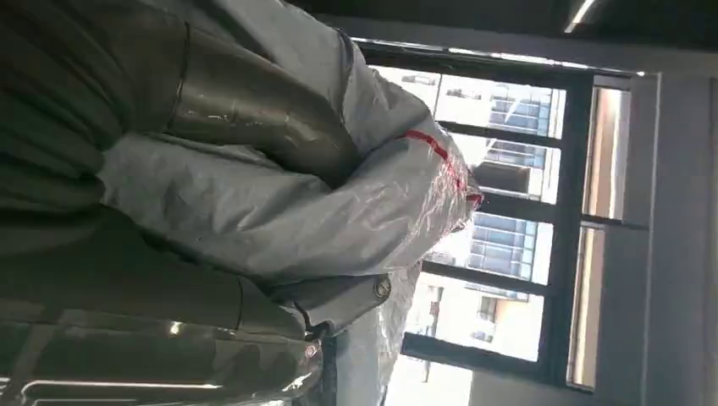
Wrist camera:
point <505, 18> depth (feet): 1.3
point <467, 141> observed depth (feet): 9.0
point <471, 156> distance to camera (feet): 8.9
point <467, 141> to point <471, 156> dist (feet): 0.4
